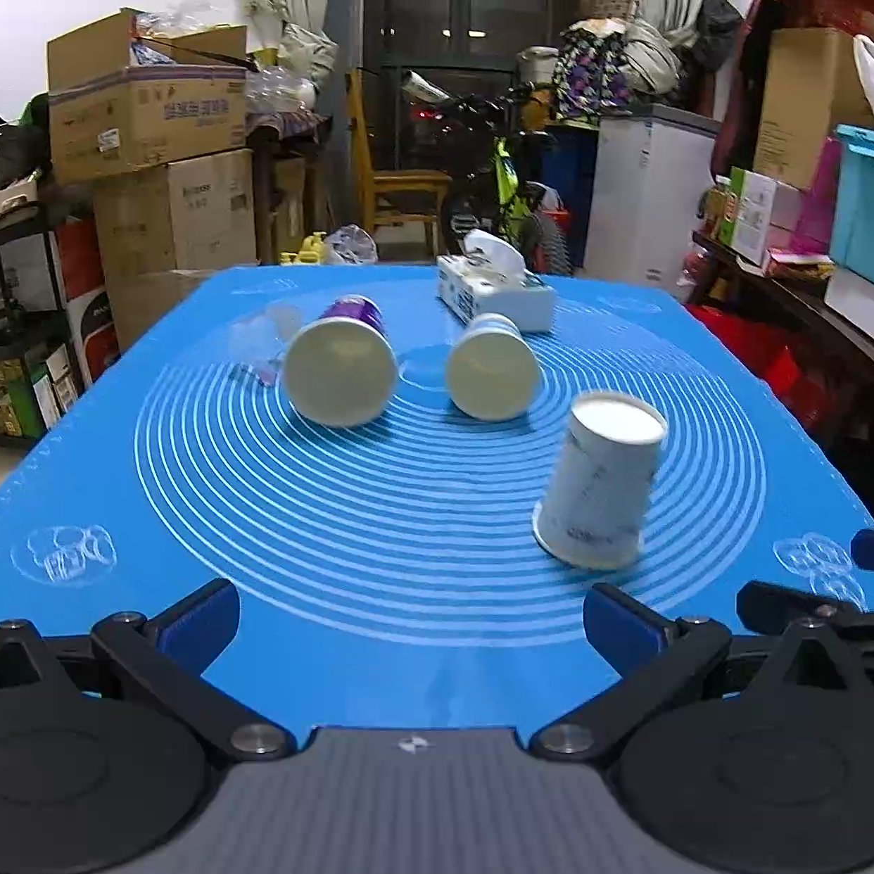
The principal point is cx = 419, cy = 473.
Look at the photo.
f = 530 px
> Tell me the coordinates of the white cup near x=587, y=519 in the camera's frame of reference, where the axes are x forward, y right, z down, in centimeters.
(25.5, 8.8, 3.1)
